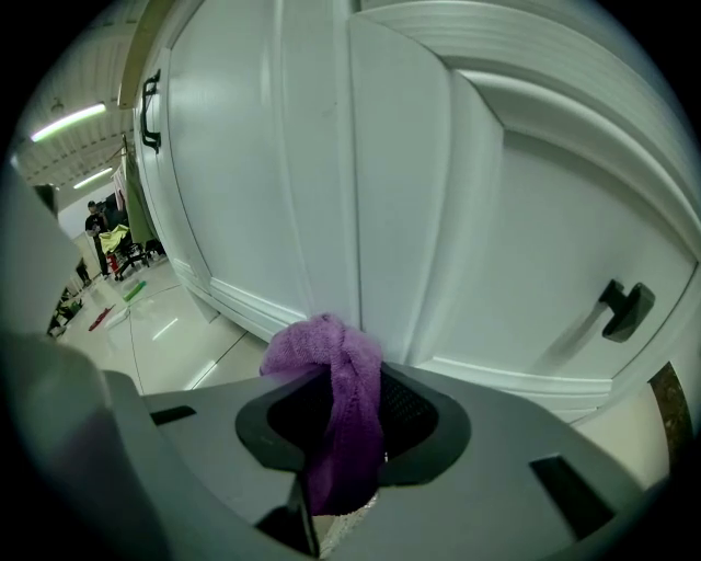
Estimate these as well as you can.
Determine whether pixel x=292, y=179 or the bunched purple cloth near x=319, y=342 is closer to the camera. Pixel x=292, y=179.
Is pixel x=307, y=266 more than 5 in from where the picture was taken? No.
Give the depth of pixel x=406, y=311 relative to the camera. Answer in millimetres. 82 mm.
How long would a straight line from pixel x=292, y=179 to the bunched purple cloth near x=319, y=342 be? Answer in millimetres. 95 mm.
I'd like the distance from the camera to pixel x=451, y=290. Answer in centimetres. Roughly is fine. 7 cm.
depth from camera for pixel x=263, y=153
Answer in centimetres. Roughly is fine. 7 cm.
